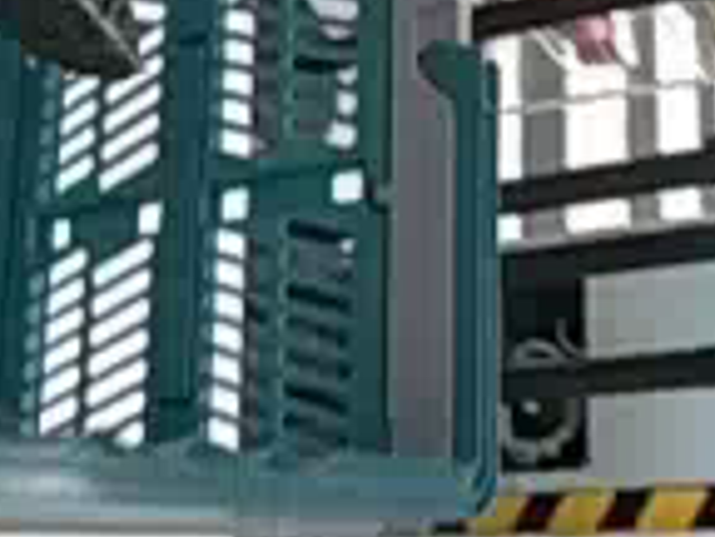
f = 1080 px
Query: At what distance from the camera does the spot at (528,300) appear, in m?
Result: 2.334 meters
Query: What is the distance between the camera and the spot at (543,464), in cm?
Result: 222.3 centimeters
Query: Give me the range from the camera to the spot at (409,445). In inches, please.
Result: 15.4 inches
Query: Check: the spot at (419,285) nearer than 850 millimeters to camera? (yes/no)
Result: yes
